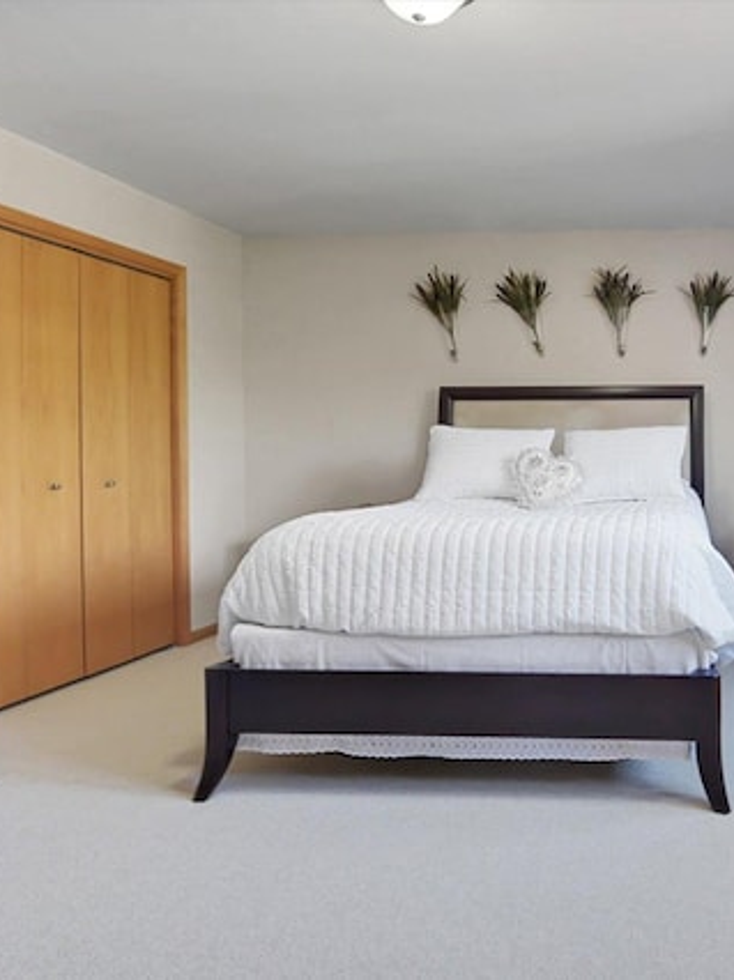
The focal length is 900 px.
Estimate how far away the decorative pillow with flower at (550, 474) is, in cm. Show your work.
Endpoints: (511, 478), (581, 478)
True span ≈ 30.8 cm
Span in the image = 581 − 511 = 70 px
Distance = focal length × true span ÷ span in the image = 900 × 30.8 ÷ 70 = 396.0 cm
